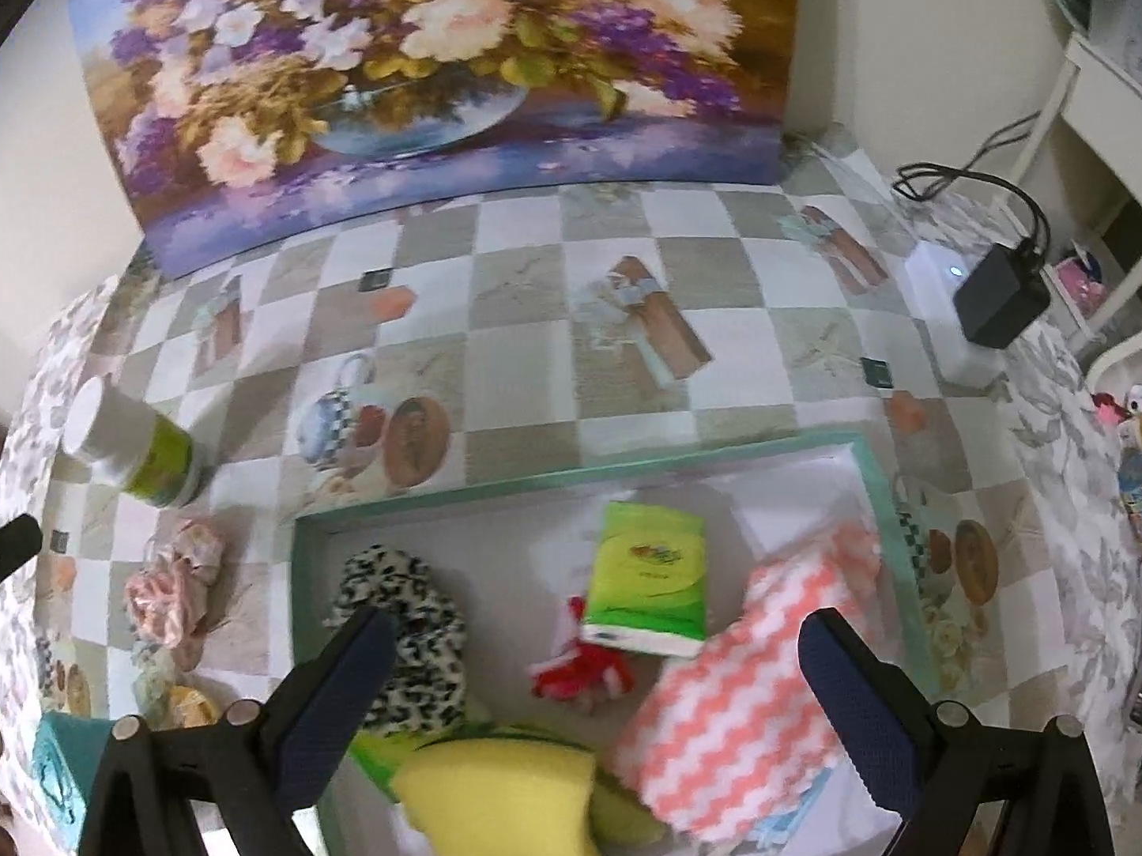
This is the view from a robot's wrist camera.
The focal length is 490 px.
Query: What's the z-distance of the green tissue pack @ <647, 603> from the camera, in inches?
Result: Roughly 7.0 in.
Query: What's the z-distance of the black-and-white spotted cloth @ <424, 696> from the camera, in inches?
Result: Roughly 6.5 in.
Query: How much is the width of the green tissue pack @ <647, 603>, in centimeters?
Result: About 4.5 cm.
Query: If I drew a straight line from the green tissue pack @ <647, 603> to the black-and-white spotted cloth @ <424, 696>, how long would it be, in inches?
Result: About 3.7 in, straight-line.
